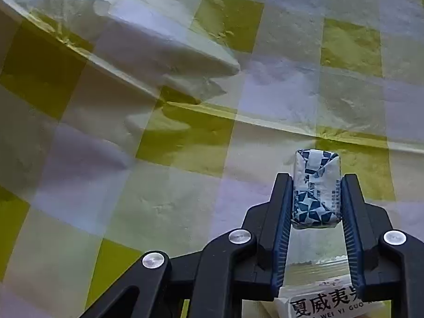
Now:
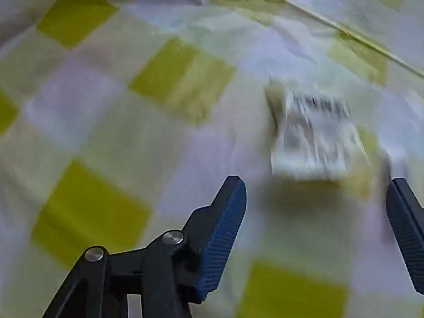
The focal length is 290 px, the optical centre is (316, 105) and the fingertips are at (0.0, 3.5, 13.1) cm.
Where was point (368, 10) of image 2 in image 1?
[345, 90]
